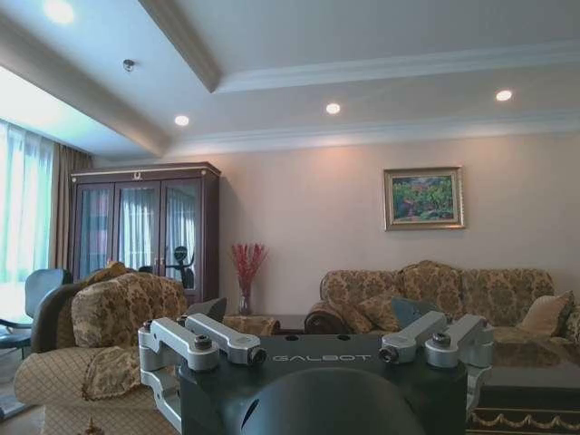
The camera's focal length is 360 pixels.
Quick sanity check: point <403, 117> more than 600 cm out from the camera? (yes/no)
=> No.
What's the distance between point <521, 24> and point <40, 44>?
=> Around 317.3 cm.
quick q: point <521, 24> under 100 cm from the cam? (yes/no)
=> No.
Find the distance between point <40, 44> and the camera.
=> Around 229.7 cm.
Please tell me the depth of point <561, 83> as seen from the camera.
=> Around 291.1 cm.
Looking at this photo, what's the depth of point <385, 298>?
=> Around 303.3 cm.
